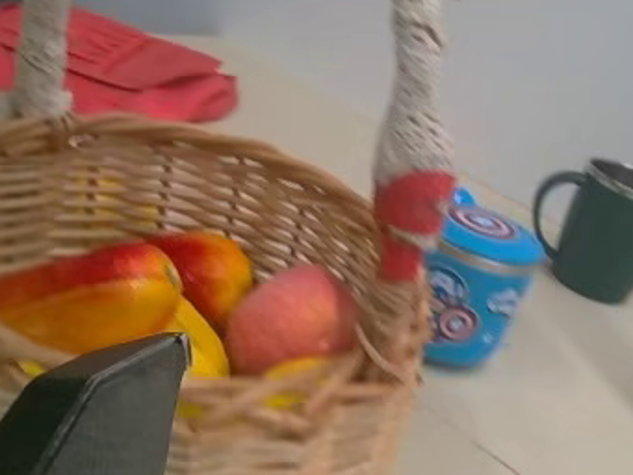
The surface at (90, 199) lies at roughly 33.9 cm from the camera.
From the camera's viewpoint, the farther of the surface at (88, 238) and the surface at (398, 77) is the surface at (88, 238).
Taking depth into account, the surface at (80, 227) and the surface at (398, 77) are 19.1 cm apart.
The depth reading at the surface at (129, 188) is 34.6 cm.
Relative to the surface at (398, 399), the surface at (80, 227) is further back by 11.5 cm.
